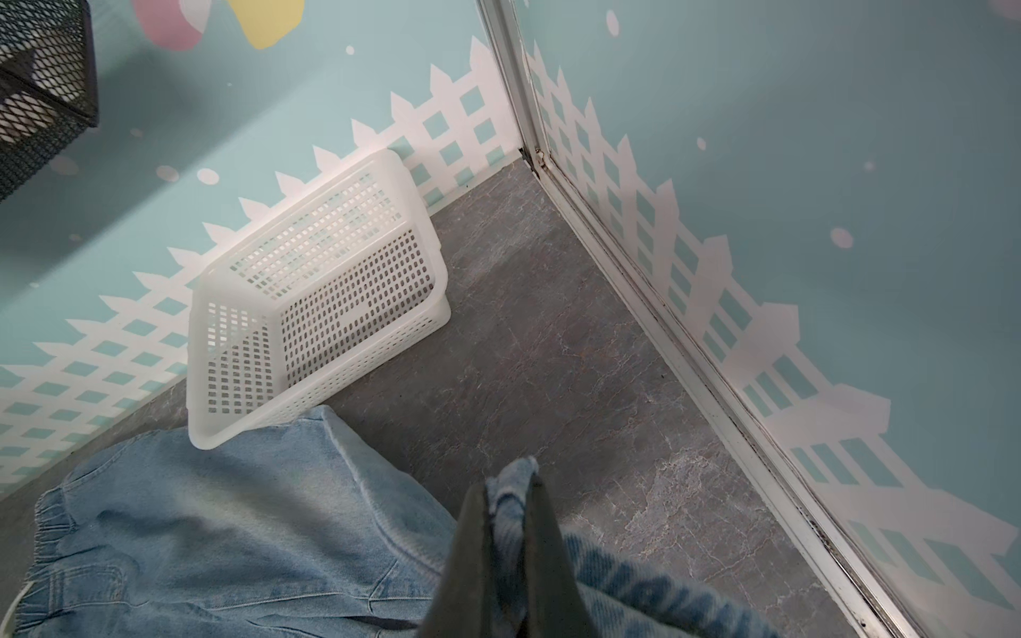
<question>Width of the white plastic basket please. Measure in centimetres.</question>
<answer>34.9</answer>
